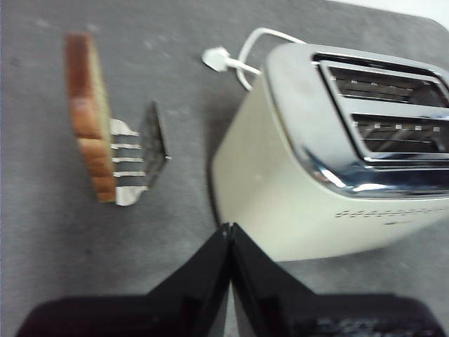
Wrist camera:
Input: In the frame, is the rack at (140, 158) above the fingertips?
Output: yes
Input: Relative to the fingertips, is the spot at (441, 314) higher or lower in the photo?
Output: lower
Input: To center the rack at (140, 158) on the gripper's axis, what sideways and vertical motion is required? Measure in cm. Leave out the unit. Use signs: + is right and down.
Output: (-10, 5)
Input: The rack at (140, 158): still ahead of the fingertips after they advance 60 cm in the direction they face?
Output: no
